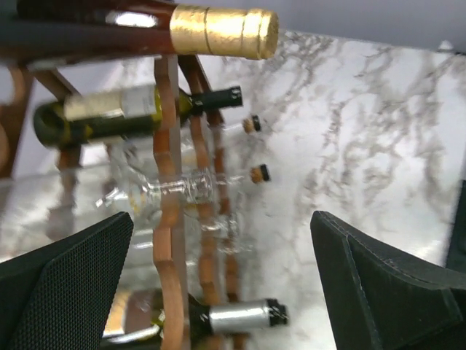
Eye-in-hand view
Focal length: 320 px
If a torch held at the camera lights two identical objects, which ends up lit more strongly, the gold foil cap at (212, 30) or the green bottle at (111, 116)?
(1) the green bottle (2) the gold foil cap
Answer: (2) the gold foil cap
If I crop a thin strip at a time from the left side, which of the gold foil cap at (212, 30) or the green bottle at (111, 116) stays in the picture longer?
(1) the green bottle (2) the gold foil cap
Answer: (2) the gold foil cap
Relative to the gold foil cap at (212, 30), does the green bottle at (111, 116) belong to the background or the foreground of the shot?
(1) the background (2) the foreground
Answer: (1) the background
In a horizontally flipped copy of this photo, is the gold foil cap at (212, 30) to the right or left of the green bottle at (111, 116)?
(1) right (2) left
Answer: (2) left
